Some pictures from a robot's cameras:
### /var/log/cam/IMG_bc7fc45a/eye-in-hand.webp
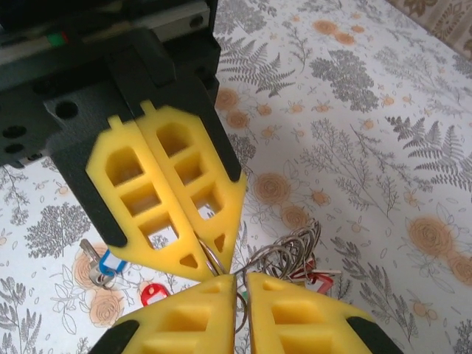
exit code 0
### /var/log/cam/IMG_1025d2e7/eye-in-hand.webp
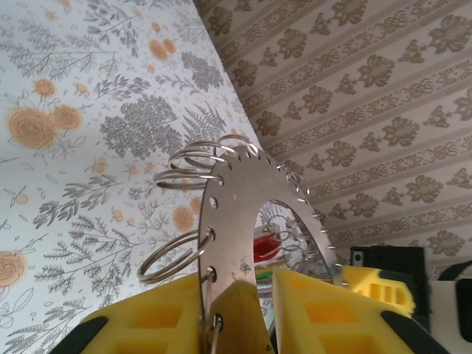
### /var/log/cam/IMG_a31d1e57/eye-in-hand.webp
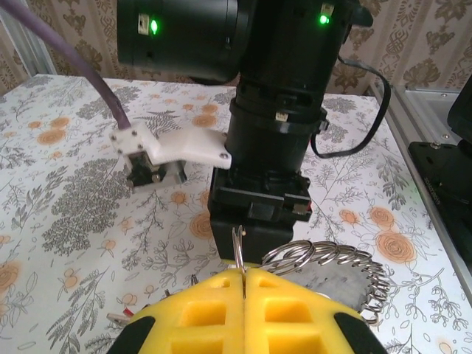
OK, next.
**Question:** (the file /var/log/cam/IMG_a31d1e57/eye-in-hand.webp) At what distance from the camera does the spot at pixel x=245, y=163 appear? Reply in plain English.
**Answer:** 0.186 m from the camera.

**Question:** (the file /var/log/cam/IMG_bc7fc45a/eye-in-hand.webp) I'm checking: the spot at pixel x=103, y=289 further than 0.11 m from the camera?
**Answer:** Yes.

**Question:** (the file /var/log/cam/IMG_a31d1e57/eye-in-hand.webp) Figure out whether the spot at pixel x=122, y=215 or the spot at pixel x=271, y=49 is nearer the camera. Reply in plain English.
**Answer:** That would be the spot at pixel x=271, y=49.

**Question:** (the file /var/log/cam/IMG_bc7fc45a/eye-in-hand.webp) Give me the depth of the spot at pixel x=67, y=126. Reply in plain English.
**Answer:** About 0.087 m.

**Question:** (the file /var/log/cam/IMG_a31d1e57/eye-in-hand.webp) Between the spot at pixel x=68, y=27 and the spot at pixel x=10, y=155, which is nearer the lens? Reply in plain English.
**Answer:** That's the spot at pixel x=10, y=155.

